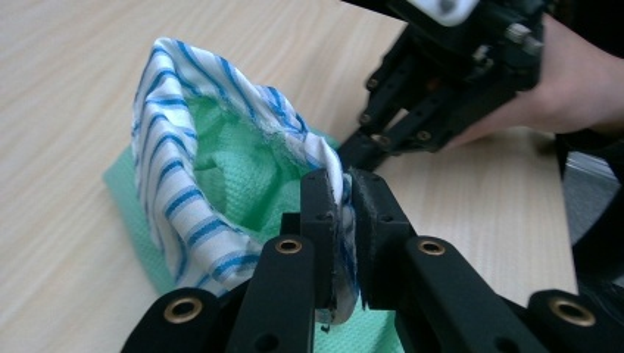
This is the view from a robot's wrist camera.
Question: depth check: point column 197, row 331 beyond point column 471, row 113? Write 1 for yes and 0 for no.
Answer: 0

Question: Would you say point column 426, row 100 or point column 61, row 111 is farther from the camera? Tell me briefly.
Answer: Point column 61, row 111, by depth.

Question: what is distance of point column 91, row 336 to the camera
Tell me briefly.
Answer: Its depth is about 0.153 metres.

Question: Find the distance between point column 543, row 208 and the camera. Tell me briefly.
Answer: It's 0.239 metres away.

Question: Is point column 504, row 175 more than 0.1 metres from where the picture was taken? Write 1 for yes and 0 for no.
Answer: 1

